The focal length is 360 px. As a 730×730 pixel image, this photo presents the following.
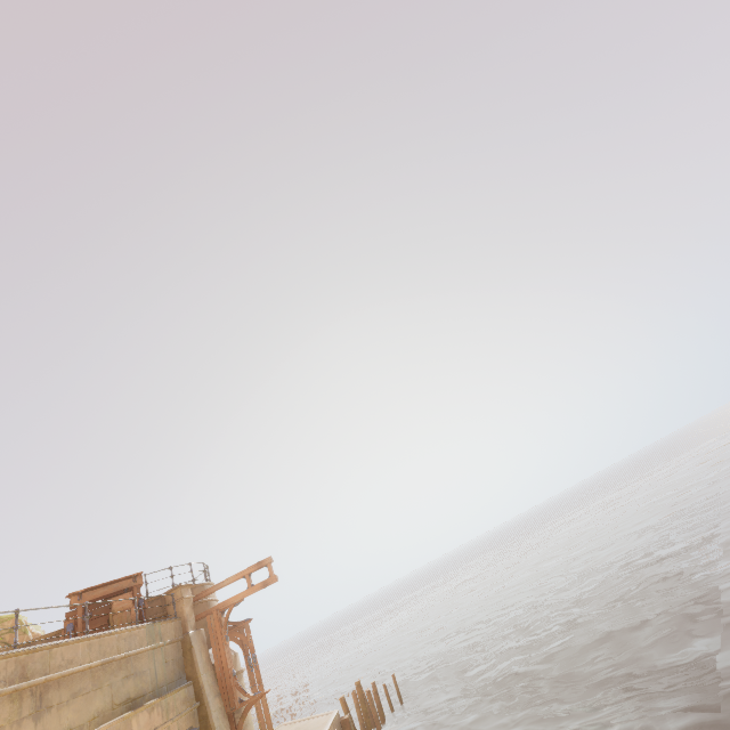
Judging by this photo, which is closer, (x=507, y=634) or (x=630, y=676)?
(x=630, y=676)

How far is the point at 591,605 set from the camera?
21781 mm

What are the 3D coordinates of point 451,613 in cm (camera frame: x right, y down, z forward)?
(1053, 3033, 4462)

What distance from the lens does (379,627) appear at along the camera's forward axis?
7081 centimetres

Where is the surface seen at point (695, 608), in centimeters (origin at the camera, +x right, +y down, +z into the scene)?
(1360, 1003, 1503)

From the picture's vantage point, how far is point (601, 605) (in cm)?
2091

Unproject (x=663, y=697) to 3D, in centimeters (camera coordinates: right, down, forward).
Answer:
(892, 994, 1091)

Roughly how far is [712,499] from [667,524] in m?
4.68

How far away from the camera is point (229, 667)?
1413 centimetres

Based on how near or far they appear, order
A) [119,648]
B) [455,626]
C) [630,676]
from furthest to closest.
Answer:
[455,626] > [630,676] > [119,648]

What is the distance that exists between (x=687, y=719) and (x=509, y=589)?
35.0 m

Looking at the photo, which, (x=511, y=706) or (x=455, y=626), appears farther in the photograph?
(x=455, y=626)

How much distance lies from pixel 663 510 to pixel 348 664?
137 feet

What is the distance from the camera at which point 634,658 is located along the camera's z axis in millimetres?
13750

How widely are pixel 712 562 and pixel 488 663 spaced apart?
13.1m

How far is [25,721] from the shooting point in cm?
793

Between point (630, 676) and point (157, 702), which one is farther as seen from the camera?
point (630, 676)

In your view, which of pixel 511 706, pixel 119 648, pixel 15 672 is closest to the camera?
pixel 15 672

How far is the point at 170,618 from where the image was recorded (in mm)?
13688

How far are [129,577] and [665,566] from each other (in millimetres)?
28221

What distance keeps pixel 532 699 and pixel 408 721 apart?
25.7ft

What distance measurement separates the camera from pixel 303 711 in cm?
3441

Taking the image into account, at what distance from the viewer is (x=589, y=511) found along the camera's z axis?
77.9 m
